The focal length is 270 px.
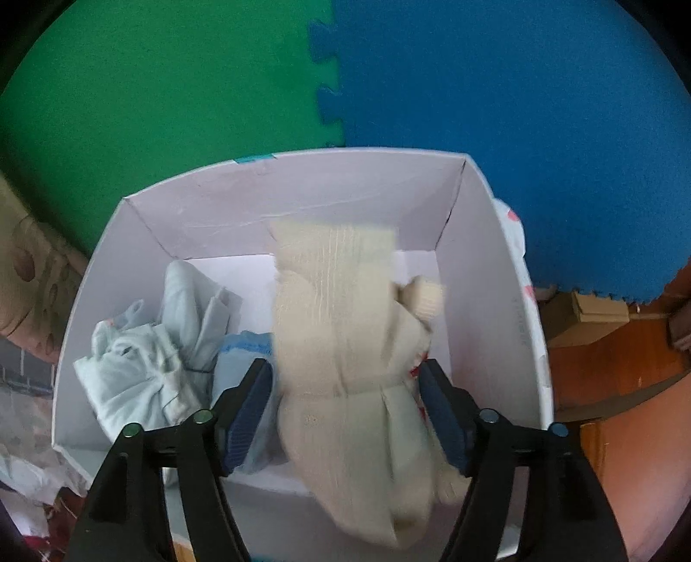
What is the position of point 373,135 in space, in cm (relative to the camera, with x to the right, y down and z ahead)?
(3.1, -17.1, 25.6)

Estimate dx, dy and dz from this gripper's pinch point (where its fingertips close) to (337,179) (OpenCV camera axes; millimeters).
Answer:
(-6, -119, 53)

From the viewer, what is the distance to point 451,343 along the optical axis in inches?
8.05

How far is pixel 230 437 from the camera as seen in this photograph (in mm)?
63

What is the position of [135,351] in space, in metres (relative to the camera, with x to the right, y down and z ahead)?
(-0.121, 0.034, 0.116)

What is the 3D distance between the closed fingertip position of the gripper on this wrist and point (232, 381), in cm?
8.0

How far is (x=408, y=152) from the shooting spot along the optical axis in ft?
0.522

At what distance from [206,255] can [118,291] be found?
10.7 centimetres

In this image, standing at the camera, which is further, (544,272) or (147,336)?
(544,272)

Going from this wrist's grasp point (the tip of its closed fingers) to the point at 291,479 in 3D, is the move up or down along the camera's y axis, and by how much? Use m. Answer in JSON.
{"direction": "down", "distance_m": 0.107}

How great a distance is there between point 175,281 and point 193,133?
201 mm

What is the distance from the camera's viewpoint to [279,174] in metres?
0.178

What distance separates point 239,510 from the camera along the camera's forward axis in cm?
11.7

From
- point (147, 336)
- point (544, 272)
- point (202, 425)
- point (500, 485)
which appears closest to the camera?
point (500, 485)

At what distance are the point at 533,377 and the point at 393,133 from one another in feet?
0.865

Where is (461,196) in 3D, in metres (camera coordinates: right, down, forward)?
(0.086, -0.071, 0.175)

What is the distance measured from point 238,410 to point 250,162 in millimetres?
165

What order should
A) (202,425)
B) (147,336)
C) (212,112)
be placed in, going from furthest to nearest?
(212,112)
(147,336)
(202,425)

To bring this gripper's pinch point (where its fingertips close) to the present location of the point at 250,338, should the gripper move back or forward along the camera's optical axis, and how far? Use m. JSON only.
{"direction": "forward", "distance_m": 0.045}

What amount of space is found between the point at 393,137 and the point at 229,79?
0.624 ft

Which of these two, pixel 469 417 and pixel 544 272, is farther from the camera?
pixel 544 272

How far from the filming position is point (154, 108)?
200mm

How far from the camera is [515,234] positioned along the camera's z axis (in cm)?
29.9

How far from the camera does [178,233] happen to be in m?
0.225

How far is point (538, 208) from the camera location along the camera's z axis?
0.973 ft

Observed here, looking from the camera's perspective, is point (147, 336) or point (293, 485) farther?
point (293, 485)

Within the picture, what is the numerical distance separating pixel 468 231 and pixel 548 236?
0.304 m
